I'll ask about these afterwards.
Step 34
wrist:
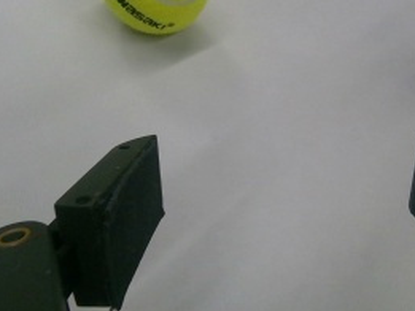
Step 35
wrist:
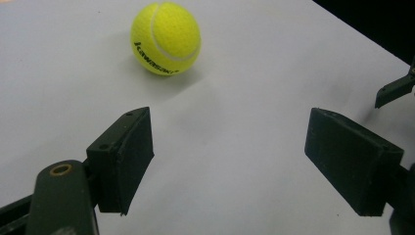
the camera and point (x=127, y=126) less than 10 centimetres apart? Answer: Yes.
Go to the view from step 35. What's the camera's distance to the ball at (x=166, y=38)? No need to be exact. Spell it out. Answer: Eighteen centimetres.
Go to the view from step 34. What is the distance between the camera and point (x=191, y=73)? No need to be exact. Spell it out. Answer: Twenty-three centimetres.
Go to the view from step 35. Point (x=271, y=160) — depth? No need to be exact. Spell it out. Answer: Twenty-one centimetres.
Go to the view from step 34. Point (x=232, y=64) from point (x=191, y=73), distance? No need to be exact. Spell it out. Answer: Three centimetres.
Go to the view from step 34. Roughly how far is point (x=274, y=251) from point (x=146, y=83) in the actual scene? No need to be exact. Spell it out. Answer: Twelve centimetres.
